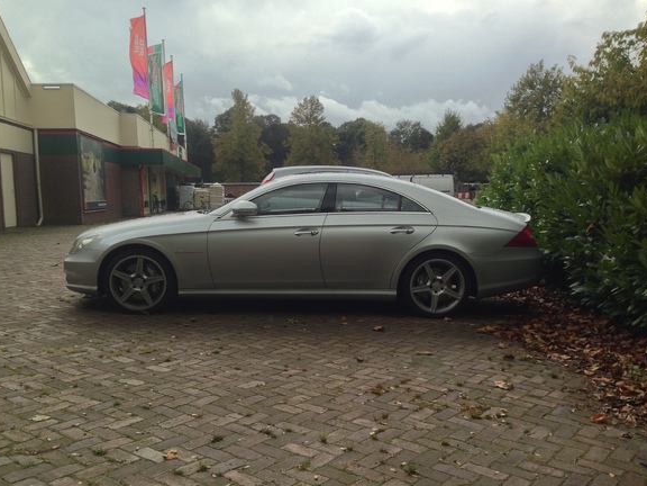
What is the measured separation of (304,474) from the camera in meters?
3.05

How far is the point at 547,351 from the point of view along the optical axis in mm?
5240

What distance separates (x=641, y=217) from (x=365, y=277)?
262 centimetres

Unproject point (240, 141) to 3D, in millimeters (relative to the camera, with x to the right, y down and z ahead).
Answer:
(-8346, -10279, 62484)

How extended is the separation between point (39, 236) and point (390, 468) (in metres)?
17.6

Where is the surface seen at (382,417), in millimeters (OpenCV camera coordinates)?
(359, 1062, 3752)

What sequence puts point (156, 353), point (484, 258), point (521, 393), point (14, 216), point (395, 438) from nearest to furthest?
point (395, 438), point (521, 393), point (156, 353), point (484, 258), point (14, 216)

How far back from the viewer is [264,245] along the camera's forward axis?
635 centimetres

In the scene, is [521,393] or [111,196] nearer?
[521,393]

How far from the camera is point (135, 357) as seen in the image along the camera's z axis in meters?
5.02

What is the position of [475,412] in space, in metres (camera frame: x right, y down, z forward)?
(0.94, 1.05, 3.82)

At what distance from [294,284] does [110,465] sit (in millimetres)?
3445

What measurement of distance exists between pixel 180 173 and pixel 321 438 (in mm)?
50266

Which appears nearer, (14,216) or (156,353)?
(156,353)

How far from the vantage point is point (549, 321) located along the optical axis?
20.9 ft

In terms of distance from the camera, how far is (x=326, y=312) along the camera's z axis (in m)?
6.74

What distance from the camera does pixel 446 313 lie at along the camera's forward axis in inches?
251

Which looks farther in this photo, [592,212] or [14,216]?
[14,216]

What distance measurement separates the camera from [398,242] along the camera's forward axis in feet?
20.8

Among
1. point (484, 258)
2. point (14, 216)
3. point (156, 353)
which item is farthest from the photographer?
point (14, 216)

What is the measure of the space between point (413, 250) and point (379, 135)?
6066cm

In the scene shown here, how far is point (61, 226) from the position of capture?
935 inches

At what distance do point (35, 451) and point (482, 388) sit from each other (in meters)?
2.82
